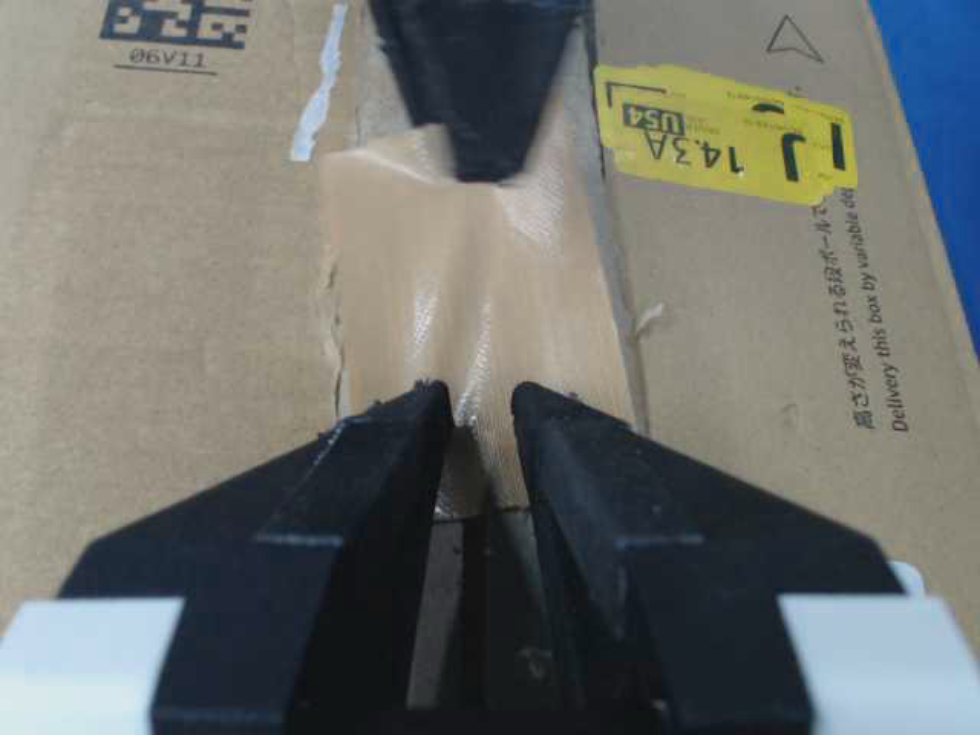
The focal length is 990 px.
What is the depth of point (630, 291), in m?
0.196
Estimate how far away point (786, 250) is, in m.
0.209
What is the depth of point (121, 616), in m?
0.083
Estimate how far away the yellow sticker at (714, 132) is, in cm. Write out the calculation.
Real span ~ 6.1 cm
Edges: (597, 110), (855, 159)
Apparent span = sqrt((855 - 597)**2 + (159 - 110)**2) = 263 px
Depth = focal length * real span / apparent span = 990 * 6.1 / 263 = 23.0 cm
